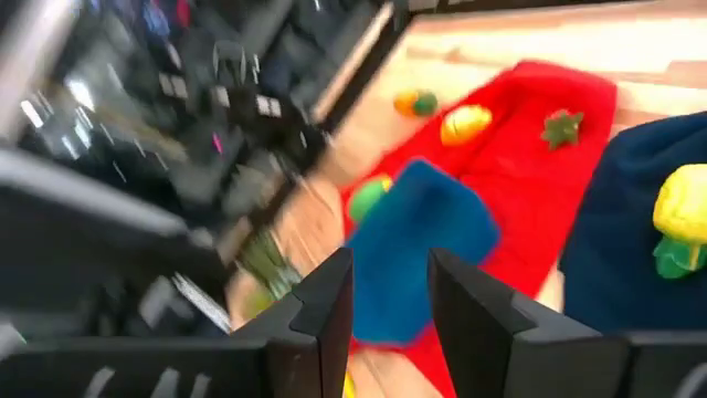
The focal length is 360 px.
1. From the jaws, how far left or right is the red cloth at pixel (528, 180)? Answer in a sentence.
Relative to the jaws, the side-to-side position of the red cloth at pixel (528, 180) is 6.4 in to the right.
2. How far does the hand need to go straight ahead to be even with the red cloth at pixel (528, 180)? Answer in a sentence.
Looking down the gripper's axis, the fingertips are behind the red cloth at pixel (528, 180) by 10.2 in.
